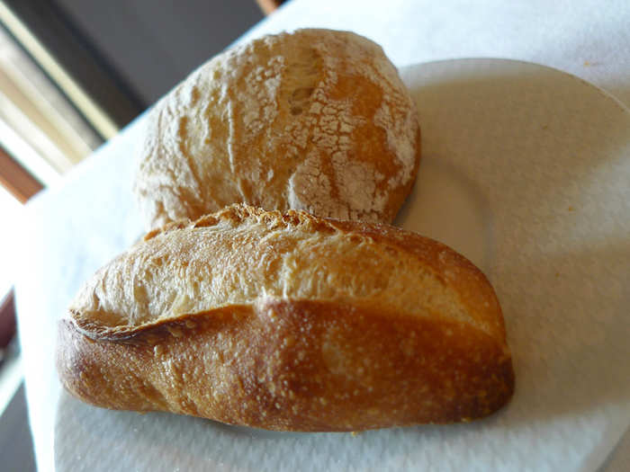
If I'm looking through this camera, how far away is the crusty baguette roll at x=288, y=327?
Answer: 9.5 inches.
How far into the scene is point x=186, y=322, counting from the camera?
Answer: 10.2 inches.
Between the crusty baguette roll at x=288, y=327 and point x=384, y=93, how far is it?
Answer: 4.7 inches.
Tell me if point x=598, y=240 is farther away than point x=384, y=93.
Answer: No.
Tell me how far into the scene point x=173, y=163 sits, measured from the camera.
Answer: 12.7 inches.
